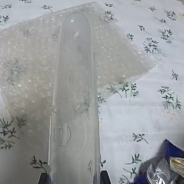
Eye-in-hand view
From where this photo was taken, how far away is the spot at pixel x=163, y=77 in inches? 13.2
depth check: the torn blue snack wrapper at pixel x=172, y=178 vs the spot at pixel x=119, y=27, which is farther spot at pixel x=119, y=27
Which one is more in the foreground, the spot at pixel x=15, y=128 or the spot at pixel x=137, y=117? spot at pixel x=15, y=128
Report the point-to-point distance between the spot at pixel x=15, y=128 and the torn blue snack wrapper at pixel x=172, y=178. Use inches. 7.9
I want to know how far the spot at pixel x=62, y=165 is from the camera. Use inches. 4.8
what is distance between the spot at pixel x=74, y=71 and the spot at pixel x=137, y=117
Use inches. 6.1
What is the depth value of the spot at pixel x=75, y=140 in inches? 5.1
